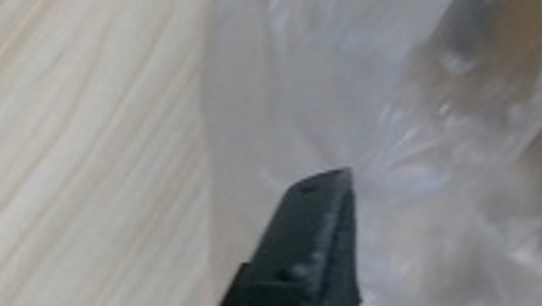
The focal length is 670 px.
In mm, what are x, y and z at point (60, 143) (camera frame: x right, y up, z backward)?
(-77, 3, -278)

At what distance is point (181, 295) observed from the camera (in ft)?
0.805

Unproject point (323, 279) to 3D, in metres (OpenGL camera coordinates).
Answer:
(0.006, -0.014, -0.077)

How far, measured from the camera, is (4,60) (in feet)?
0.977

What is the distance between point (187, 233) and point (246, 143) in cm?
4.0

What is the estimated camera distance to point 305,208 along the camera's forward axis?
3.67 inches

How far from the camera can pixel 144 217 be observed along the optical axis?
0.260 m

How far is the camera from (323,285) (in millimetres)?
76

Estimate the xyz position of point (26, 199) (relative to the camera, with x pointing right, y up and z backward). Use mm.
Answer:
(-87, -17, -269)

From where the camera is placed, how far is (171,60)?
28.9 centimetres

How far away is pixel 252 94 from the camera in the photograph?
10.71 inches

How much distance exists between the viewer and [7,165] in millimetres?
277

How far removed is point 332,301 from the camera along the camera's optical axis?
0.080 metres

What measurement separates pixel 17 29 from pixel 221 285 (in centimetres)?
14.1
